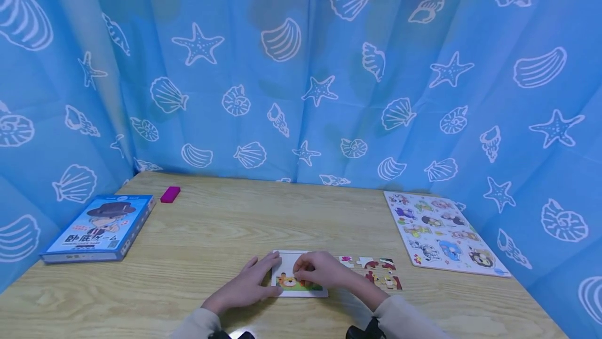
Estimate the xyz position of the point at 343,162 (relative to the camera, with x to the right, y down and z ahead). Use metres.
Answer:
(0.148, -0.028, 0.726)

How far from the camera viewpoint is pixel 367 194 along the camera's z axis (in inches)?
29.69

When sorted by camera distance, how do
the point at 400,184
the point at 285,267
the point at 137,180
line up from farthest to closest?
the point at 400,184, the point at 137,180, the point at 285,267

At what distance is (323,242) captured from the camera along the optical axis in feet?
1.854

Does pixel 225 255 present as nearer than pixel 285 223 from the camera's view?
Yes

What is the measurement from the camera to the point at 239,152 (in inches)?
27.48

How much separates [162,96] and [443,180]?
0.877m

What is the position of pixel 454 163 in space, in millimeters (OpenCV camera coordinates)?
(491, -22, 723)

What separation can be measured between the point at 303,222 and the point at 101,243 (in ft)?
1.413

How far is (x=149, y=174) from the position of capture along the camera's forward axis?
764 millimetres

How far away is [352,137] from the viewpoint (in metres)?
0.670

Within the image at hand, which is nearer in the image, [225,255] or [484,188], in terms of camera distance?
[225,255]

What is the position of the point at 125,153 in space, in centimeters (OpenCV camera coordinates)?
(-51.7, -5.7, 70.8)

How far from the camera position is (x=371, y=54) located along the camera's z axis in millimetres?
545

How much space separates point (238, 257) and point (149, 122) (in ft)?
1.545

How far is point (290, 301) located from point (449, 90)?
0.674 m

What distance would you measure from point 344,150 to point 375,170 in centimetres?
13.5

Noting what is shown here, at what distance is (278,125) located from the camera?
64.6 cm

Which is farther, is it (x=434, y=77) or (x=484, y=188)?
(x=484, y=188)

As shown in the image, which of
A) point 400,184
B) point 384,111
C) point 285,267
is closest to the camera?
point 285,267

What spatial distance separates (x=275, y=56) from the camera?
1.788 ft

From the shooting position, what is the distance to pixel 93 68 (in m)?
0.565

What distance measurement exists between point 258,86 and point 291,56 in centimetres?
11.4
